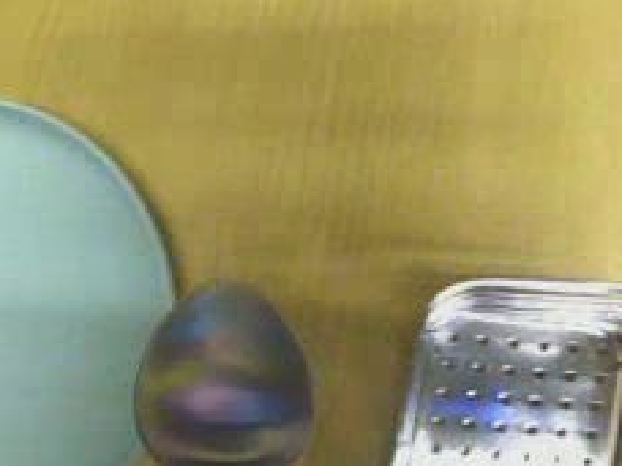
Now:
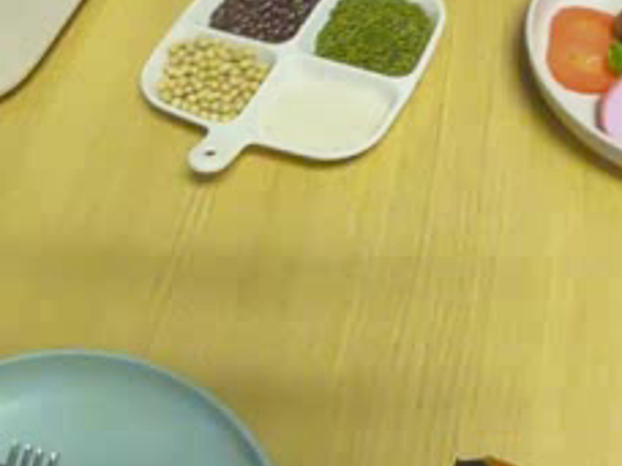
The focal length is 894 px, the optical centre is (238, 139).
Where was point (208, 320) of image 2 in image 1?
[100, 51]
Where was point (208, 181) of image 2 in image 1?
out of view
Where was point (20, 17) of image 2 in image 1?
out of view
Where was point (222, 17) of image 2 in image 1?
out of view
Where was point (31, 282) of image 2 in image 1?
out of view
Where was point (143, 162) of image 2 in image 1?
out of view
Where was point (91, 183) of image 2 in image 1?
out of view
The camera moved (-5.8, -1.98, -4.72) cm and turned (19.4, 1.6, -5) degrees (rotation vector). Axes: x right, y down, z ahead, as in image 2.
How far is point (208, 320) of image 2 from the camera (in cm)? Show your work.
In image 1: (100, 51)
Lens distortion: too large to triangulate
Depth: about 42.2 cm
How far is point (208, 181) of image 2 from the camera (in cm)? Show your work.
In image 1: out of view, so can't triangulate
Depth: about 48.8 cm
